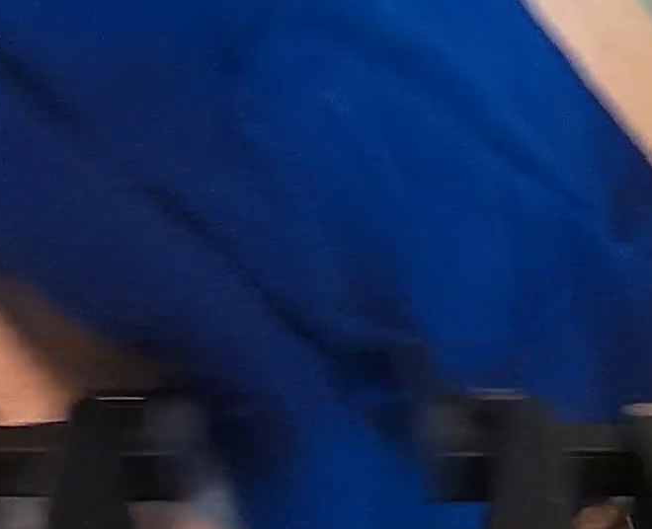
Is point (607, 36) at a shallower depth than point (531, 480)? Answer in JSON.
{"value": false}
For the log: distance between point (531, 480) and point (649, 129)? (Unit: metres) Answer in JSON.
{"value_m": 0.453}
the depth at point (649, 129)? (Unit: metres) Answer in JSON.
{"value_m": 0.468}
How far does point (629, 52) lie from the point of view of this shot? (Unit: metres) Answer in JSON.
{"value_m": 0.538}
